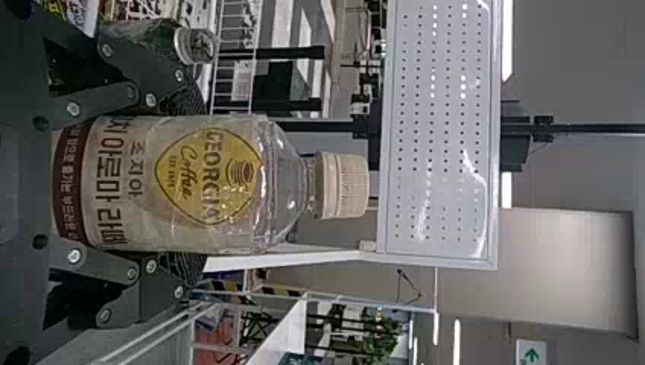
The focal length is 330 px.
The camera sees point (67, 212) at a depth of 0.109 metres.
Point (151, 209) is at a depth of 0.108 metres.
From the viewpoint of this photo, point (67, 181) is 0.107 metres away.
The distance from the camera to point (178, 160) is 0.108 metres.
Point (209, 209) and point (151, 209) sit about 0.019 metres from each other.
